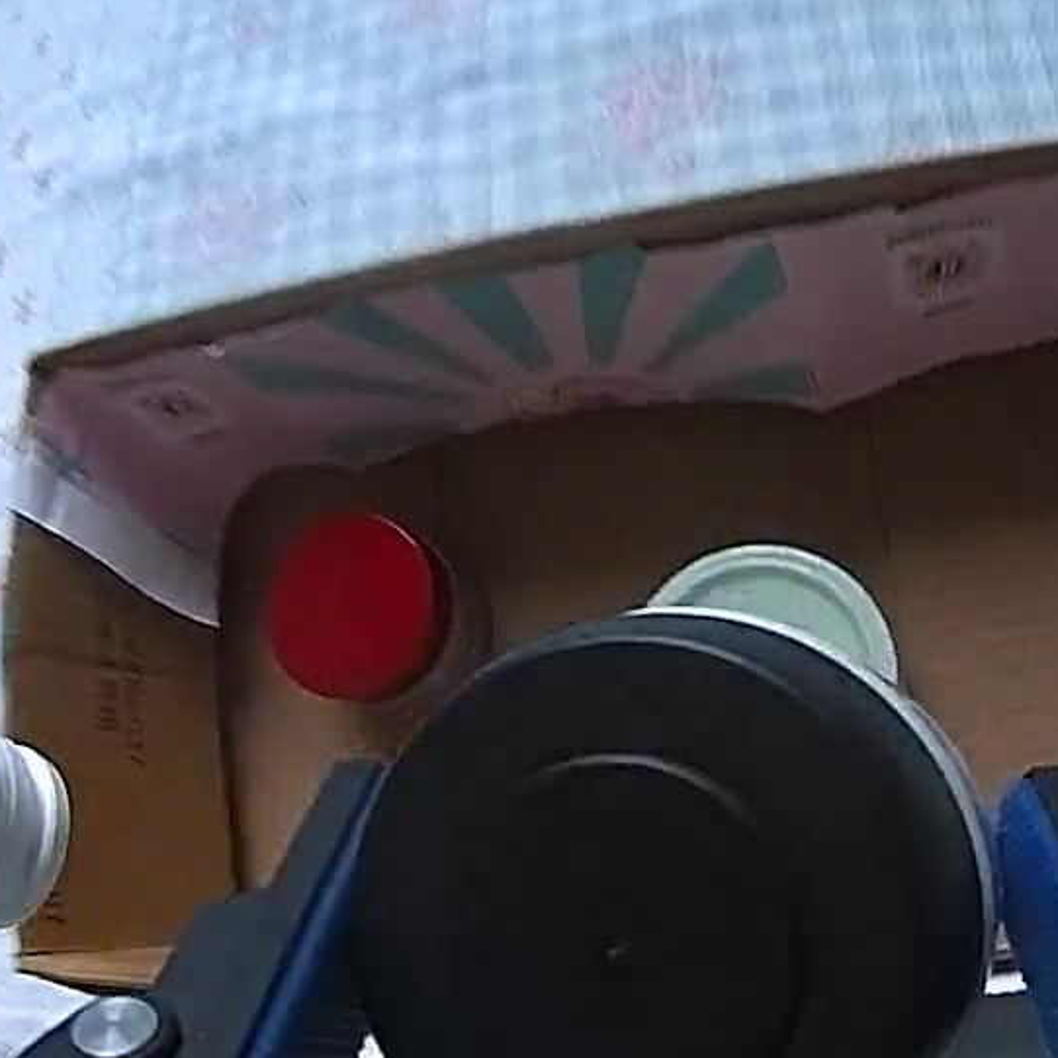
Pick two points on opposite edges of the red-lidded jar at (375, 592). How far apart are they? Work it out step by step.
Real span ≈ 5.3 cm
Edge pixels: (375, 513), (375, 705)
Span in pixels = 705 - 513 = 192 px
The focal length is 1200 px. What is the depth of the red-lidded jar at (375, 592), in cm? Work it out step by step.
Depth = focal length * real span / span in pixels = 1200 * 5.3 / 192 = 33.1 cm
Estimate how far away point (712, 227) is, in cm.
27.0
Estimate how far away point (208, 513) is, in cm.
36.6
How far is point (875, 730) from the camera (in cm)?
8.5
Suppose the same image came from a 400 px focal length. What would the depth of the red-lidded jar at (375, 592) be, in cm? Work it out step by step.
Depth = focal length * real span / span in pixels = 400 * 5.3 / 192 = 11.0 cm
